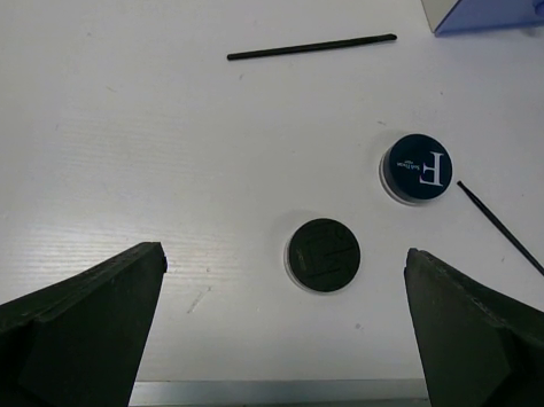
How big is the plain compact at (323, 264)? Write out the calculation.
Physical size ≈ 6.2 cm
Opposite edges: (323, 218), (323, 292)
Size in the image = 292 − 218 = 74 px
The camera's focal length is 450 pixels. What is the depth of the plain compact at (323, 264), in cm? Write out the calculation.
Distance from the camera = focal length × physical size / size in the image = 450 × 6.2 / 74 = 37.7 cm
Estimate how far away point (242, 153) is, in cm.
40.9
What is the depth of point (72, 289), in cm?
10.0
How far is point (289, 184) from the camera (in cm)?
41.2
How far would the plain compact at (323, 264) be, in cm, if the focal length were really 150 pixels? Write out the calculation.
Distance from the camera = focal length × physical size / size in the image = 150 × 6.2 / 74 = 12.6 cm
